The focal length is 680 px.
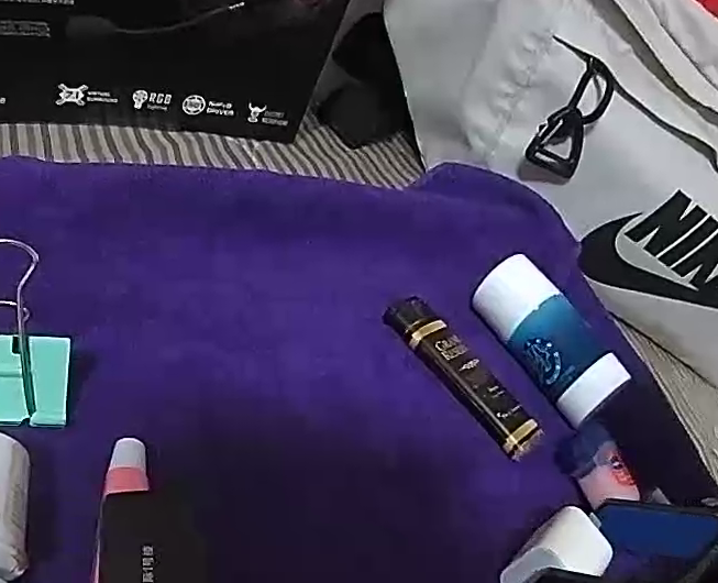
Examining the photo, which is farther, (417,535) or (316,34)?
(316,34)

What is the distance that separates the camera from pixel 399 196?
1.003 feet

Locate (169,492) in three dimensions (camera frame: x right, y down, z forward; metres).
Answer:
(-0.036, 0.038, 0.121)

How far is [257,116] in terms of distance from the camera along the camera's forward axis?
36.1 centimetres

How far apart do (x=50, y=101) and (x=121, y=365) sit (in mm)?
168

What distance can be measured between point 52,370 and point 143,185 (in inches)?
3.45

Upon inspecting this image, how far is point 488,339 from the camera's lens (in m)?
0.31

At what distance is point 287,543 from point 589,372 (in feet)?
0.51

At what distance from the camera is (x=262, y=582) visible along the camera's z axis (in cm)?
17.4

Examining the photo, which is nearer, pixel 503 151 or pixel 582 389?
pixel 582 389

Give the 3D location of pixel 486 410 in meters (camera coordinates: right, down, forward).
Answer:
(0.051, 0.044, 0.260)

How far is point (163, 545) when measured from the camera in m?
0.11

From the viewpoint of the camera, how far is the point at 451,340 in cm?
27.9

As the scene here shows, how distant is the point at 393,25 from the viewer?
1.298ft

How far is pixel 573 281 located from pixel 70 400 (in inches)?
9.73

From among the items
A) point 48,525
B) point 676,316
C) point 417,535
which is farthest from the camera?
point 676,316

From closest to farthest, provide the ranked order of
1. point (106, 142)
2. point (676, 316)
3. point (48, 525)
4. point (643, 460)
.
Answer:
1. point (48, 525)
2. point (643, 460)
3. point (106, 142)
4. point (676, 316)

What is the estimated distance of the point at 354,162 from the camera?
1.314ft

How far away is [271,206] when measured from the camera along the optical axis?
27.0cm

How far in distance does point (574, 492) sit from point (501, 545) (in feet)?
0.18

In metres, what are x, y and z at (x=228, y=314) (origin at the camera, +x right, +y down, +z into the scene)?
(-0.048, 0.008, 0.246)

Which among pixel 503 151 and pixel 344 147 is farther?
pixel 344 147

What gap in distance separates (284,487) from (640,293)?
271 mm
